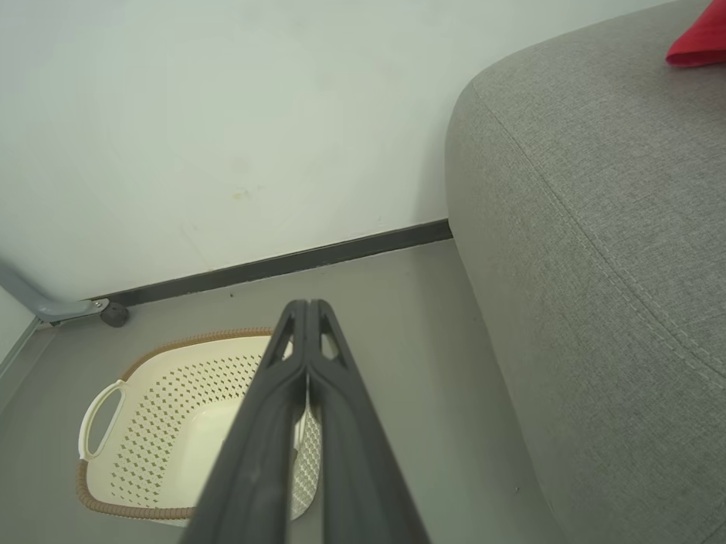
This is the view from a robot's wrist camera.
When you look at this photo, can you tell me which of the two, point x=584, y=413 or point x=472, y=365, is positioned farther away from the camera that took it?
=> point x=472, y=365
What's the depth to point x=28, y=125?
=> 0.608 m
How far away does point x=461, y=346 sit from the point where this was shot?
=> 0.597 m
